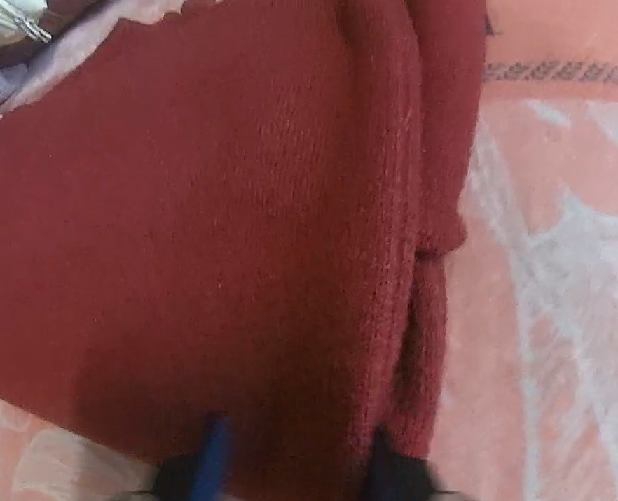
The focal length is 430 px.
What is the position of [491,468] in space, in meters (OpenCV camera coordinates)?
(0.057, 0.065, 0.111)

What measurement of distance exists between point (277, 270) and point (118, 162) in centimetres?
12.9

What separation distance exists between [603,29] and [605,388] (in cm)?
18.8

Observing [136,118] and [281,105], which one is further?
[136,118]

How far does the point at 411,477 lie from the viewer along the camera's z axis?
8.2 centimetres

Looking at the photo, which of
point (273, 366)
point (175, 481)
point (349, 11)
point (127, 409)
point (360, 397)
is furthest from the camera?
point (349, 11)

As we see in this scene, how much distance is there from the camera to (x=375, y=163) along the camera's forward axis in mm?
136

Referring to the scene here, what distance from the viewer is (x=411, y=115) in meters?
0.141

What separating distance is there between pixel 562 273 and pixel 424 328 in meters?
0.055

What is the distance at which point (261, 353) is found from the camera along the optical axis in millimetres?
136

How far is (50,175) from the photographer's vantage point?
24.6cm

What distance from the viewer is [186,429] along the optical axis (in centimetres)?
13.7

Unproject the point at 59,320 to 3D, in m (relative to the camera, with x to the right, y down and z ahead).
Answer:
(-0.127, 0.032, 0.191)

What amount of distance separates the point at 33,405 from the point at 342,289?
178 millimetres

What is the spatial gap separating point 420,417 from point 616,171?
12.3 cm

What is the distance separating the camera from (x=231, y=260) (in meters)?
0.154

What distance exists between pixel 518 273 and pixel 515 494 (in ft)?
0.239

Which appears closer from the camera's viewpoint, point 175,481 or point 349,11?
point 175,481

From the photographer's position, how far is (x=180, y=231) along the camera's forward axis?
0.172m

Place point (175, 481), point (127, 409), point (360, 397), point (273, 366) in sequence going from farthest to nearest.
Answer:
point (127, 409), point (273, 366), point (360, 397), point (175, 481)

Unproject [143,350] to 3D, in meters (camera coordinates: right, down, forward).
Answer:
(-0.066, 0.038, 0.159)

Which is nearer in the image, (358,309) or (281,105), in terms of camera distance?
(358,309)

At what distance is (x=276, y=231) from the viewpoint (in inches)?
5.89
